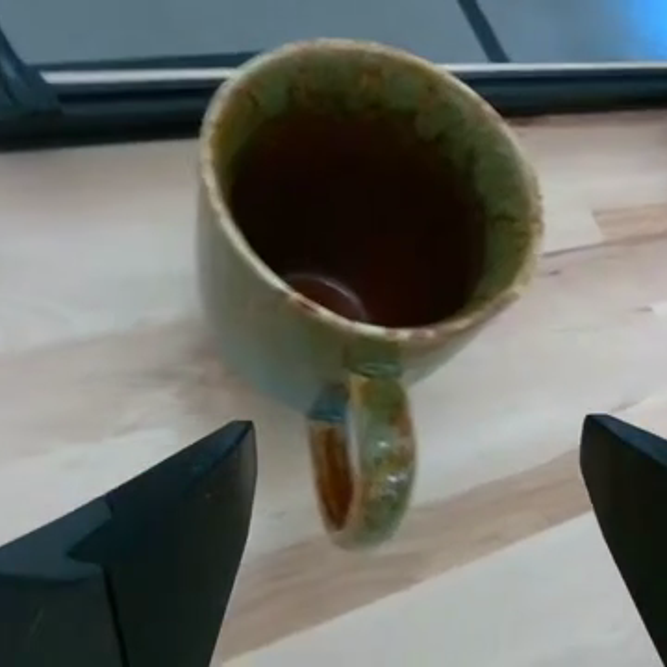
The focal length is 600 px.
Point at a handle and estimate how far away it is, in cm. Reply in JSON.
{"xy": [362, 423], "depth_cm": 15.0}
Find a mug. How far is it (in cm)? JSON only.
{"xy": [369, 230], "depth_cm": 24.0}
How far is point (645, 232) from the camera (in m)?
0.362
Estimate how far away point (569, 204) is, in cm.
35.1
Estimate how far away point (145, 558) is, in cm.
6.5
